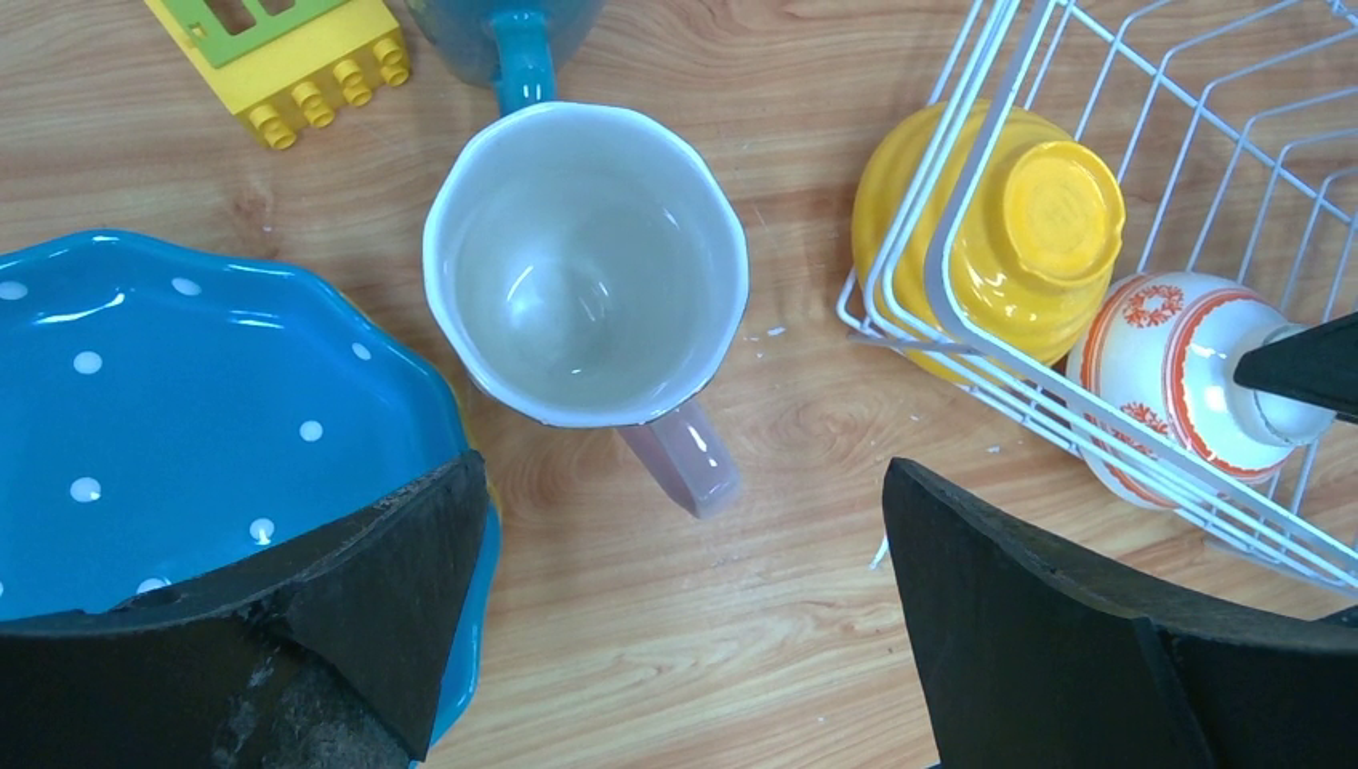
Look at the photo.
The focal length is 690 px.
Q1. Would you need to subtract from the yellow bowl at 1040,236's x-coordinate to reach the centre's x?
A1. yes

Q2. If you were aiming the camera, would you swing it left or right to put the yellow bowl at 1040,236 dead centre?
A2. right

